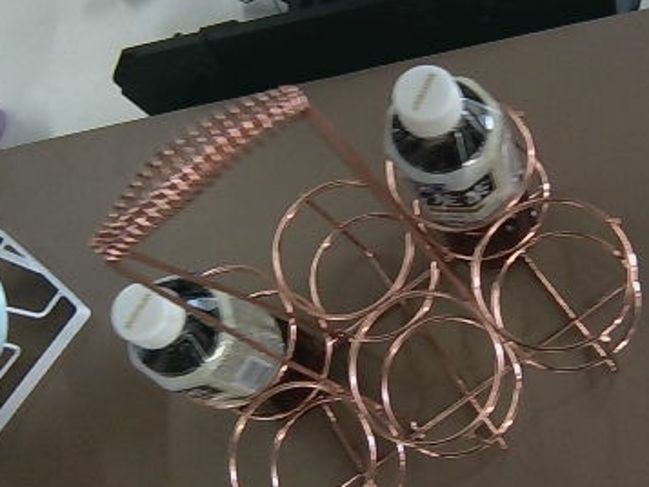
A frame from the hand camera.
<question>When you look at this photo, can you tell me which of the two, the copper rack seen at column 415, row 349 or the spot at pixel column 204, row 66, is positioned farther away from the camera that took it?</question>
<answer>spot at pixel column 204, row 66</answer>
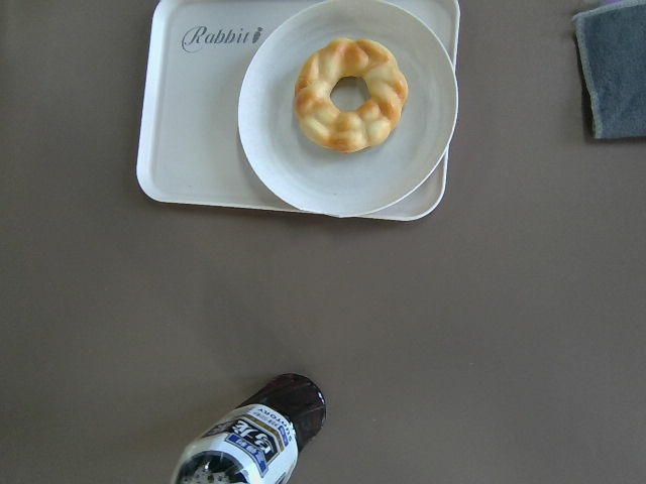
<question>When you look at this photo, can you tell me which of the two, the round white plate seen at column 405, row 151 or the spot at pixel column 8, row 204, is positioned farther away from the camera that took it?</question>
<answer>spot at pixel column 8, row 204</answer>
